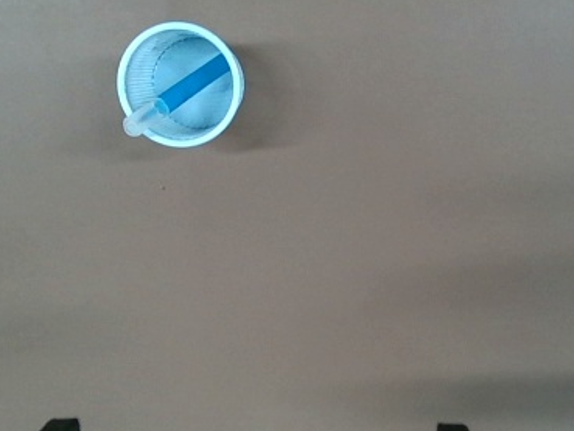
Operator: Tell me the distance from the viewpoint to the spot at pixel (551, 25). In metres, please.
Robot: approximately 0.518 metres
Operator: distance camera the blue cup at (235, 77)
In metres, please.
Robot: approximately 0.449 metres
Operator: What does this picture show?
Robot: It shows a view from above of a pale round container holding a blue stick-like object with a translucent end, on a plain brownish-grey surface.
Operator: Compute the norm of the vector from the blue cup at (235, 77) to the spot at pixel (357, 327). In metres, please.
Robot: approximately 0.275 metres
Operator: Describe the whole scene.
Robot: A round, pale blue-white container with ribbed inner walls sits on a plain brownish-grey surface near the upper left. A blue stick-like object with a translucent whitish end rests inside it, with that end leaning over the rim. The rest of the surface is mostly bare, with soft shadows on it and two dark tips, likely the gripper's, at the bottom edge.
